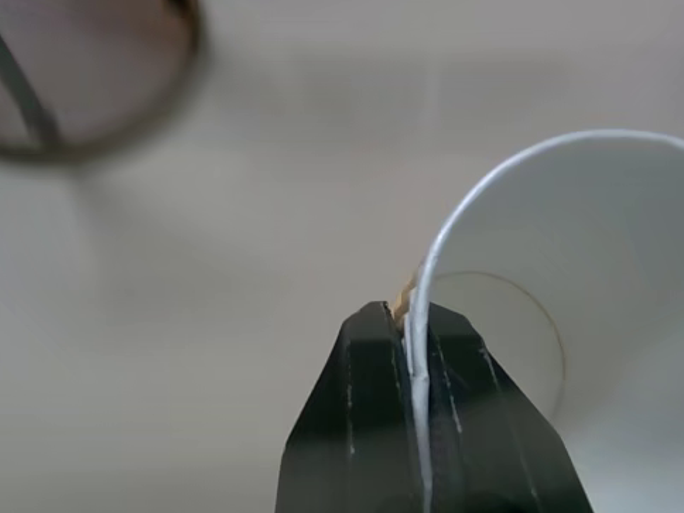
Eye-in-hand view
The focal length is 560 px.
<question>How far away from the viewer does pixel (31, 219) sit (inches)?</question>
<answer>Roughly 7.1 in.</answer>
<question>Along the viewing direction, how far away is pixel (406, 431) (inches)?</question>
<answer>It's roughly 2.4 in from the lens.</answer>
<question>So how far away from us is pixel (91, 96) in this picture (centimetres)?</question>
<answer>Estimated at 19.5 cm.</answer>
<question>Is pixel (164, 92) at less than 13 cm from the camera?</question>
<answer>No.</answer>
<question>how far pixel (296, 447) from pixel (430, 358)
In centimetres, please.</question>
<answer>Roughly 2.0 cm.</answer>
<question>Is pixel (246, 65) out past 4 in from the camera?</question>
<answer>Yes.</answer>
